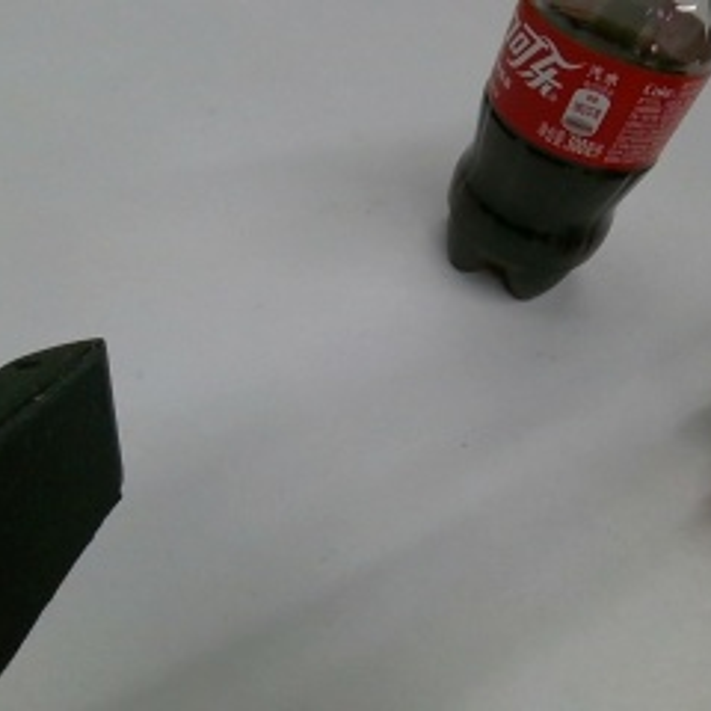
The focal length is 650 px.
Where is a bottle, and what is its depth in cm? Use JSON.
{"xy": [605, 63], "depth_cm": 17.2}
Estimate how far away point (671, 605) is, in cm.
18.9
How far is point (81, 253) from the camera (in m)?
0.219
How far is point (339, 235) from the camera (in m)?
0.251
